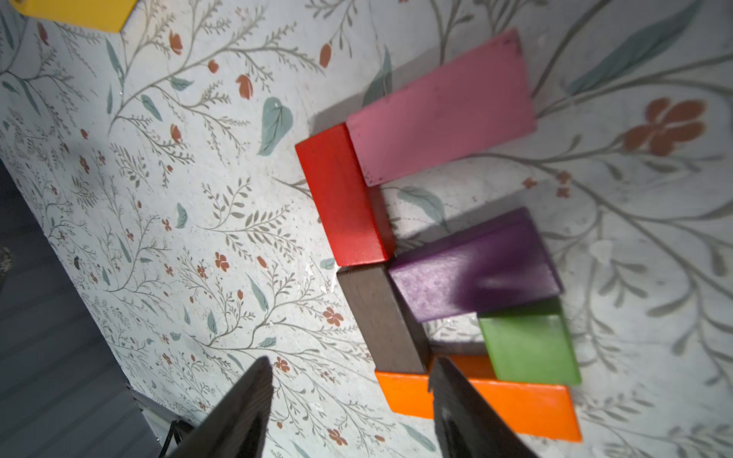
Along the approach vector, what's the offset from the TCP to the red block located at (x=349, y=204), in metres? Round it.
Around 0.05 m.
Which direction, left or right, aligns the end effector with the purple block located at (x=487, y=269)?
Right.
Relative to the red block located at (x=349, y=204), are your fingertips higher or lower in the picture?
Lower.
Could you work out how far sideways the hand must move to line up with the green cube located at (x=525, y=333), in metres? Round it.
0.07 m to the right.
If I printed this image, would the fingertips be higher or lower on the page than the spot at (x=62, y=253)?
Lower.
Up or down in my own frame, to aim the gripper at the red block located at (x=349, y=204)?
Up.
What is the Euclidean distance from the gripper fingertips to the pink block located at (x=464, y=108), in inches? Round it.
Around 4 in.
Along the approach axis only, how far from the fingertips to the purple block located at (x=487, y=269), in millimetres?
Around 21 mm.
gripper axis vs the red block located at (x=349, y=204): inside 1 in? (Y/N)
N.
